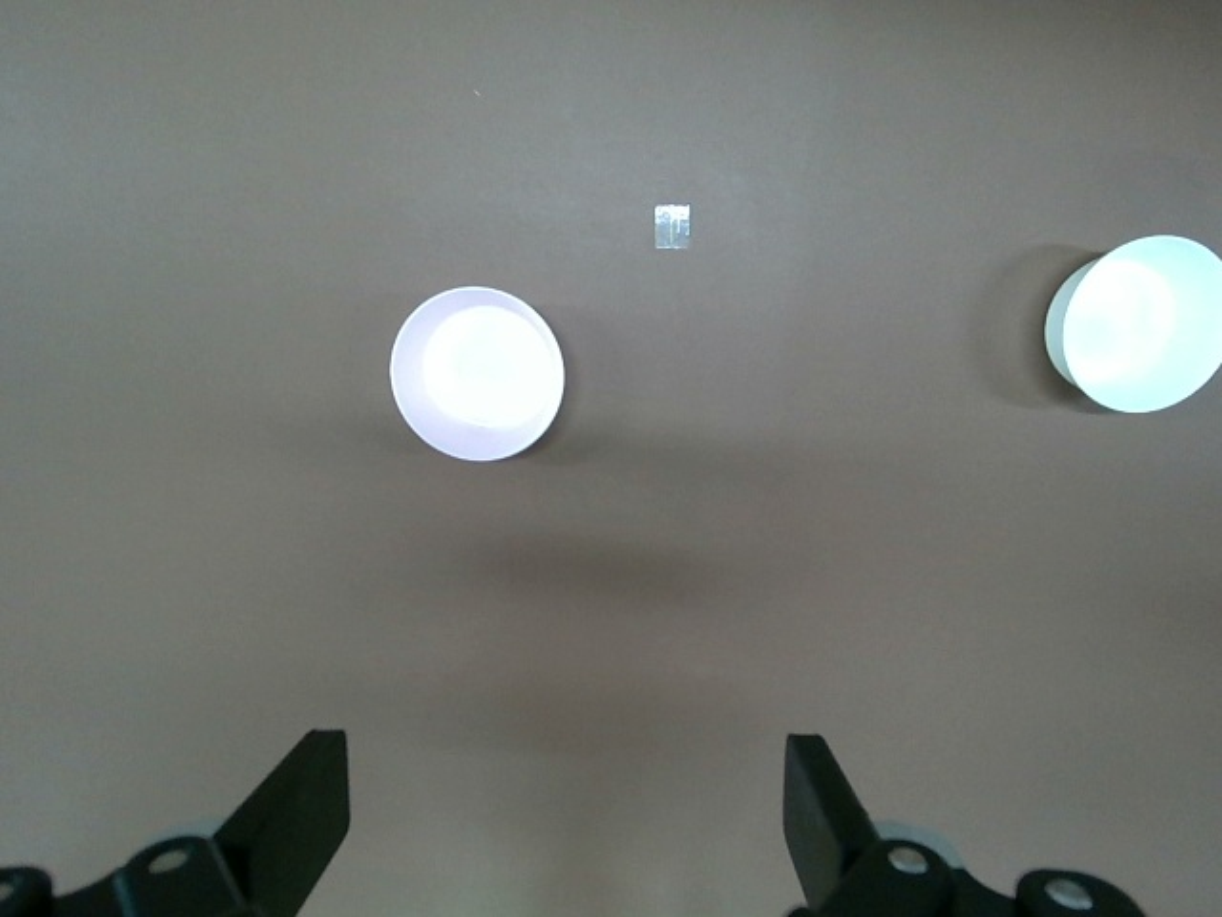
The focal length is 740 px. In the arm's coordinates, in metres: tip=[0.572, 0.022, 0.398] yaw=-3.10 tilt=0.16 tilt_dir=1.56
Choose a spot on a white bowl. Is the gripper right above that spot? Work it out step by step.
White bowl: pixel (478, 363)
Going straight down, the gripper lands at: (607, 414)
Gap right in the image ≈ -0.094 m
Gap up in the image ≈ 0.041 m
Image right, in the arm's axes = (cos(yaw), sin(yaw)) = (cos(-3.10), sin(-3.10)) = (-0.999, -0.042)
Image up, in the arm's axes = (-sin(yaw), cos(yaw)) = (0.042, -0.999)
Move = gap right · image right + gap up · image up = -0.094 · (-0.999, -0.042) + 0.041 · (0.042, -0.999) = (0.096, -0.037) m
New position = tip + move = (0.572, 0.022) + (0.096, -0.037) = (0.668, -0.015) m
Length of the move = √(0.096² + (-0.037)²) = 0.103 m
Lined up (within 0.02 m)? 0.103 ≥ 0.02, so no
